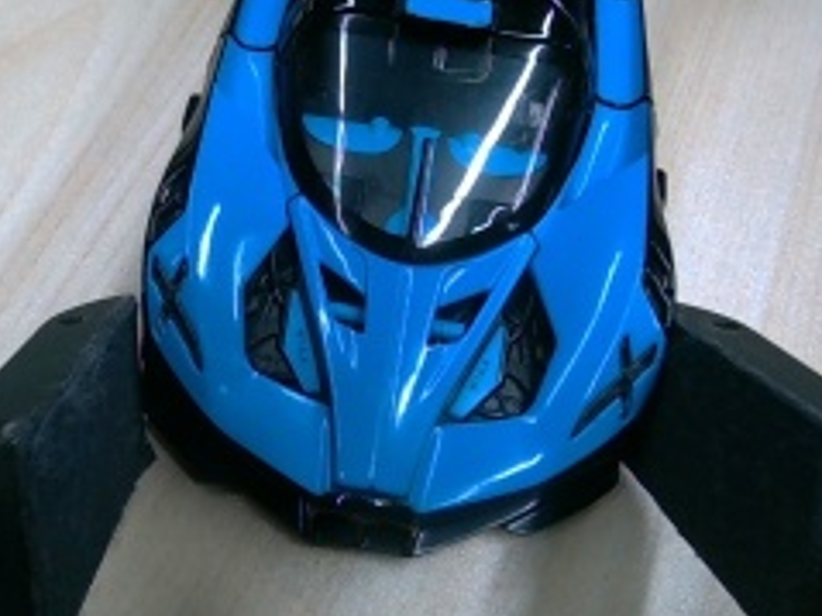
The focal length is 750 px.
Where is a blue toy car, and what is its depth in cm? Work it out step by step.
Location: (407, 270)
Edge pixels: (153, 218), (658, 218)
Apparent span = 658 - 153 = 505 px
Real span ≈ 5.9 cm
Depth = focal length · real span / apparent span = 750 · 5.9 / 505 = 8.8 cm
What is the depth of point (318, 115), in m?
0.090
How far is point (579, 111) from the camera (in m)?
0.092
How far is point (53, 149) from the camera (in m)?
0.128
